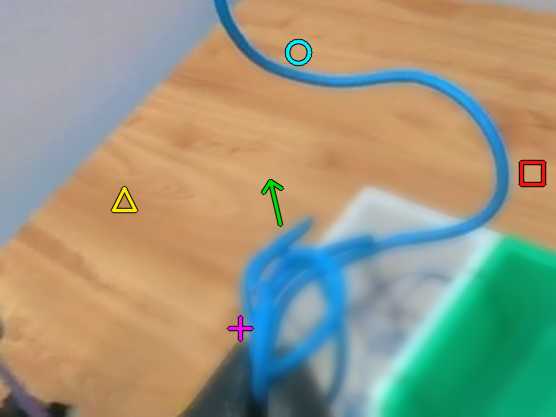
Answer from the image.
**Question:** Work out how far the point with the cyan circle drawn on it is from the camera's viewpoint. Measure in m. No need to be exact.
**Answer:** approx. 0.91 meters

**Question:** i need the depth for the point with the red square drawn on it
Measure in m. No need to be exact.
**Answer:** approx. 0.67 meters

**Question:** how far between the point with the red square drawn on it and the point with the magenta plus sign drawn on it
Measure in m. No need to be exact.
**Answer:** approx. 0.28 meters

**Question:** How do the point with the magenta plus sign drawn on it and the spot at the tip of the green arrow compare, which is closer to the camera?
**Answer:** the point with the magenta plus sign drawn on it

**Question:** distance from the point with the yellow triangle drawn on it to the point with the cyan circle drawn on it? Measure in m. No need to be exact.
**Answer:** approx. 0.25 meters

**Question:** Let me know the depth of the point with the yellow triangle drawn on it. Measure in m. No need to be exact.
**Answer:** approx. 0.85 meters

